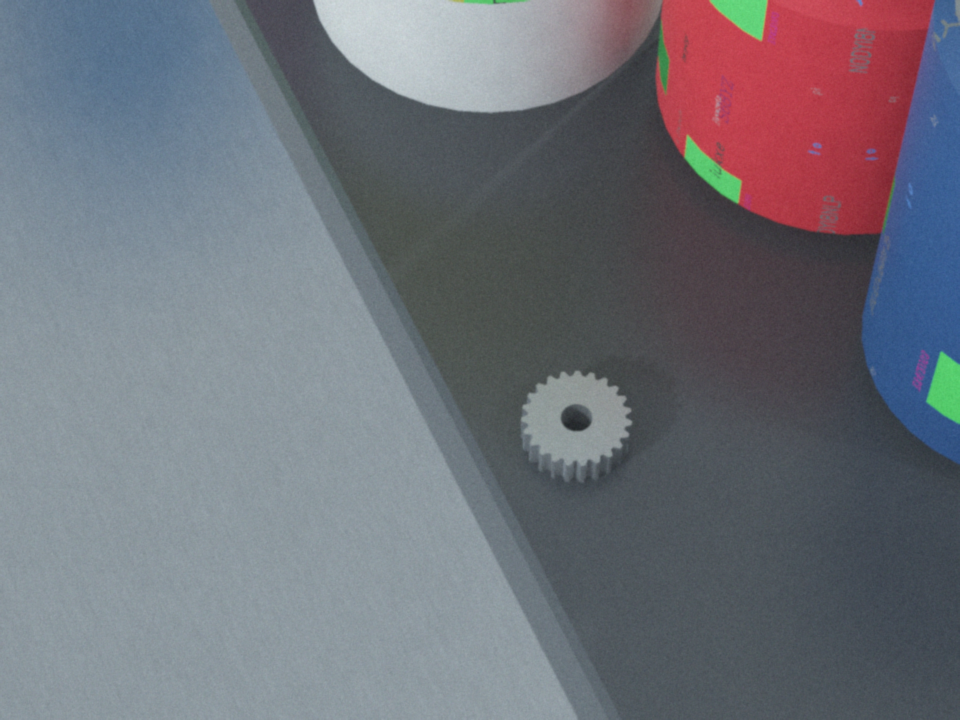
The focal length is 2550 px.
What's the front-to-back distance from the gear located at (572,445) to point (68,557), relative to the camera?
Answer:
75.0 cm.
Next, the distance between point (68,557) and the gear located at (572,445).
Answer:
78.8 cm.
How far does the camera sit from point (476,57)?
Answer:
59.0 cm.
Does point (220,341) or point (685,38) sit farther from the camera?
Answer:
Point (220,341).
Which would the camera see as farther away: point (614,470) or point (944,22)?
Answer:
Point (614,470).
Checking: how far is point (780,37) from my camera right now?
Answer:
53.1 cm.
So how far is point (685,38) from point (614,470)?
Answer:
9.7 cm.
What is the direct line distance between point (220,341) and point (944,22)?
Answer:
92.4 cm.
